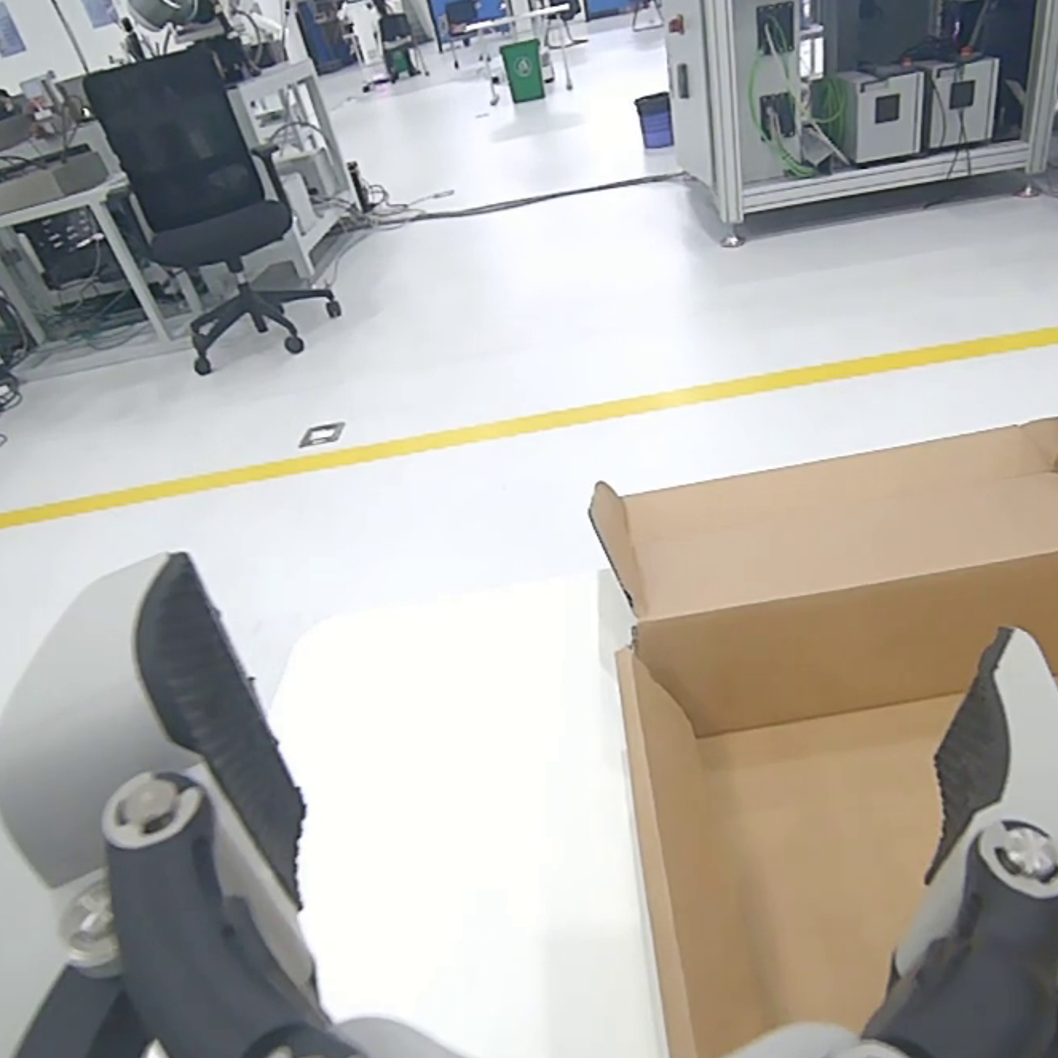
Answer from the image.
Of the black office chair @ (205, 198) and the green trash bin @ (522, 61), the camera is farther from the green trash bin.
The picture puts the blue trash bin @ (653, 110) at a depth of 3.93 metres.
